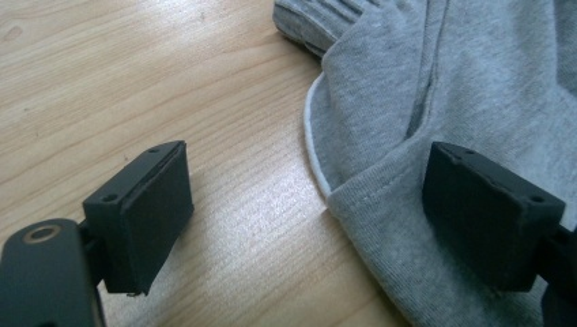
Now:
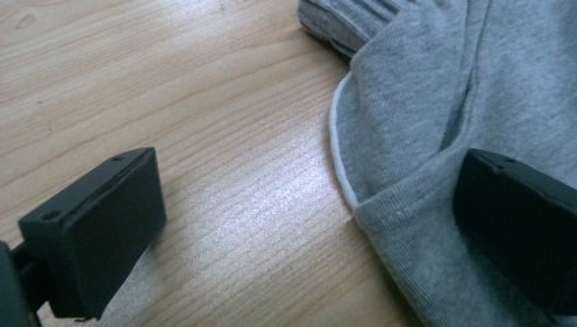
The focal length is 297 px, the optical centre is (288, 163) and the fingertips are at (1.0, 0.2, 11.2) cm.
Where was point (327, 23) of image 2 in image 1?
[300, 27]
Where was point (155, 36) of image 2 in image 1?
[138, 44]
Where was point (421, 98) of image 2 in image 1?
[384, 93]
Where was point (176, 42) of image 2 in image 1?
[158, 50]
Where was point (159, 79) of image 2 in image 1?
[143, 84]
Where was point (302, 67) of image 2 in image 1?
[279, 69]
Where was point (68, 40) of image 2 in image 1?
[54, 50]
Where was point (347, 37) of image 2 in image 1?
[318, 39]
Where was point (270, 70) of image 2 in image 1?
[248, 72]
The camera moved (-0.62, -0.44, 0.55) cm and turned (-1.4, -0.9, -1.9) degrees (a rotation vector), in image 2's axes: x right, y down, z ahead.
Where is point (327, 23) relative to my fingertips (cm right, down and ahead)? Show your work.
Same point in image 1: (300, 27)
Lens distortion: small
With the camera's turn undone = (300, 27) rotated by (1.4, 0.9, 1.9) degrees = (310, 19)
Parallax in x = 310 − 327 = -17 px
Pixels from centre = 310 − 288 = 22 px
Depth = (focal length × move right − pixels from centre × move ahead) / parallax = (297 × (-0.62) − 22 × 0.55) / (-17) = (-184.14 − 12.1) / (-17) = -196.24 / (-17) = 11.5 cm
Right of the camera = (x − centre x) × depth / focal length = (327 − 288) × 11.5 / 297 = 1.5 cm
Down from the camera = (y − centre y) × depth / focal length = (23 − 163) × 11.5 / 297 = -5.4 cm
Offset = (right, down, depth) − fingertips = (1.5, -5.4, 11.5) − (1.0, 0.2, 11.2) = (0.5, -5.6, 0.3) cm
Between the fingers? no
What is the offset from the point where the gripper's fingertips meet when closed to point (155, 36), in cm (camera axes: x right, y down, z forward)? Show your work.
Same point in image 1: (138, 44)
Lens distortion: small
With the camera's turn undone = (138, 44) rotated by (1.4, 0.9, 1.9) degrees = (146, 32)
Parallax in x = 146 − 155 = -9 px, too small to triangulate
Estimated depth ≈ 12.6 cm
Right of the camera = (x − centre x) × depth / focal length = (155 − 288) × 12.6 / 297 = -5.6 cm
Down from the camera = (y − centre y) × depth / focal length = (36 − 163) × 12.6 / 297 = -5.4 cm
Offset = (right, down, depth) − fingertips = (-5.6, -5.4, 12.6) − (1.0, 0.2, 11.2) = (-6.6, -5.6, 1.4) cm
Between the fingers? no
